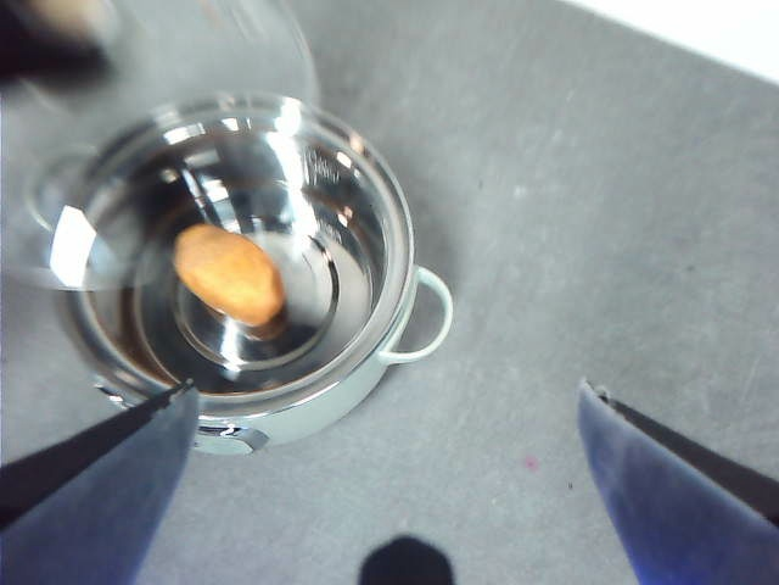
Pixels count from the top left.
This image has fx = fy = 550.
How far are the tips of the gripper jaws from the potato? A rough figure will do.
About 12 inches
